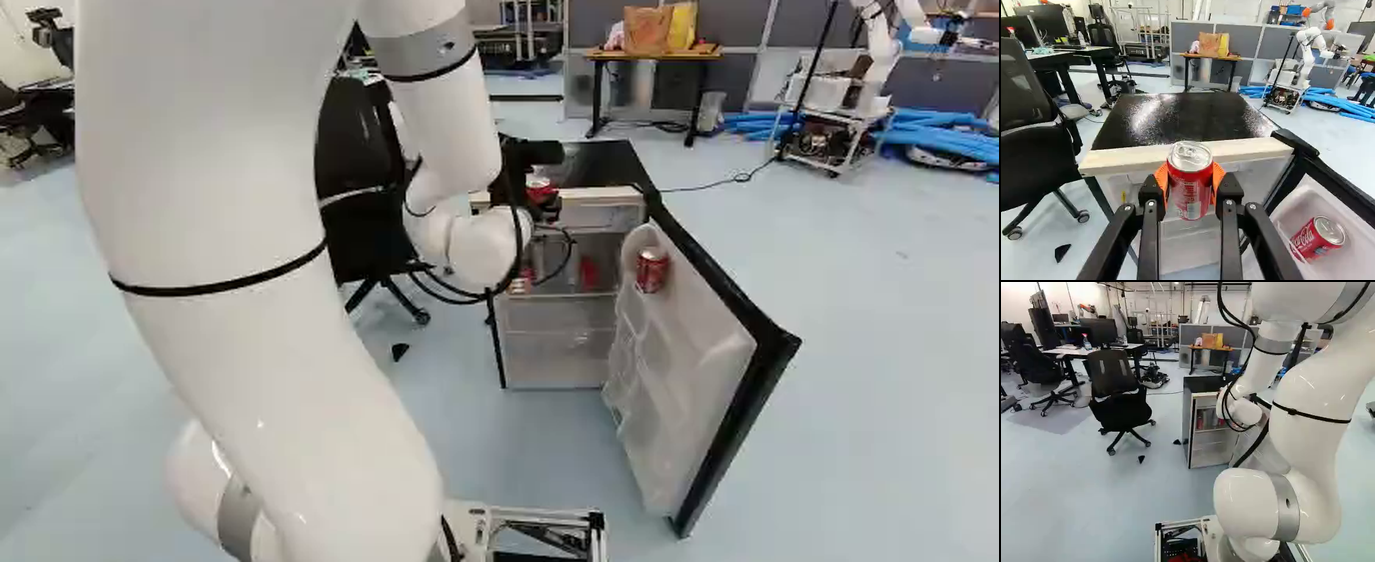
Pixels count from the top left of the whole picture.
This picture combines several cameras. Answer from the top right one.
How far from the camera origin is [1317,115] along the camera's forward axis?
2.495 metres

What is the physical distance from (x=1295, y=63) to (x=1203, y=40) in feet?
5.313

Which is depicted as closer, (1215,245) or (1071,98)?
(1215,245)

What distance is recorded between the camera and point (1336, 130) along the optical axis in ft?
6.756

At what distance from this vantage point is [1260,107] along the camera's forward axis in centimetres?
263.9

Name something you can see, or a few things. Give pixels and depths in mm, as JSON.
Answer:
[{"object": "small tabletop", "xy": [1210, 56], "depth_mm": 2373}, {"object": "red drink can", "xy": [1190, 190], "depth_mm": 168}, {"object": "brown bag", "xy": [1210, 44], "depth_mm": 2282}]

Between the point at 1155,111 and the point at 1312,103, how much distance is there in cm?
333.1

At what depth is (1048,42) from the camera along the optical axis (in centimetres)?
169.5

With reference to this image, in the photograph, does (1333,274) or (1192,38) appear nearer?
(1333,274)

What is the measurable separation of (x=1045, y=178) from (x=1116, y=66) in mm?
2722

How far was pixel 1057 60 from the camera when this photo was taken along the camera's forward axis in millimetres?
1562

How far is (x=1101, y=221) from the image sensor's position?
0.911m

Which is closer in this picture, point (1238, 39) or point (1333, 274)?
point (1333, 274)

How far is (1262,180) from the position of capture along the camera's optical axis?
41.1cm

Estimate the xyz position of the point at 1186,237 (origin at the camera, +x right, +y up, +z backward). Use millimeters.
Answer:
(-9, -464, -686)

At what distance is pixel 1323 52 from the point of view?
201.9cm

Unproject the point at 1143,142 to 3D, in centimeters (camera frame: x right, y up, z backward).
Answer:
(-9.4, -0.5, -31.5)

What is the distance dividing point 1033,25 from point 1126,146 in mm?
2283
